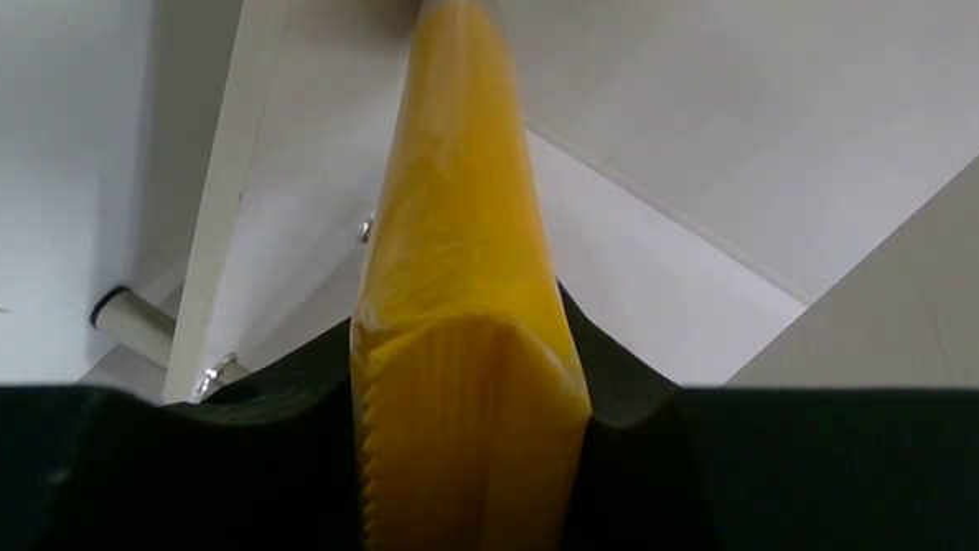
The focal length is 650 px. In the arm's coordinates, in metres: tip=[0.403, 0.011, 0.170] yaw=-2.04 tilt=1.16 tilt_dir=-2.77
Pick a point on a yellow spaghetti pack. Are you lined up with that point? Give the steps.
Yellow spaghetti pack: pixel (459, 231)
Spot straight below the gripper: above the picture
Gap right in the picture ≈ 0.010 m
Gap up in the picture ≈ 0.062 m, after correcting for the viewing angle (in raw pixels, the point is below the landing spot)
Picture right, in the arm's axes = (cos(yaw), sin(yaw)) = (cos(-2.04), sin(-2.04)) = (-0.452, -0.892)
Picture up, in the arm's axes = (-sin(yaw), cos(yaw)) = (0.892, -0.452)
Move = gap right × picture right + gap up × picture up = 0.010 × (-0.452, -0.892) + 0.062 × (0.892, -0.452) = (0.051, -0.037) m
Goal = tip + move = (0.403, 0.011) + (0.051, -0.037) = (0.454, -0.026) m
Distance to move = √(0.051² + (-0.037)²) = 0.063 m
Lined up (within 0.02 m)? 0.063 ≥ 0.02, so no
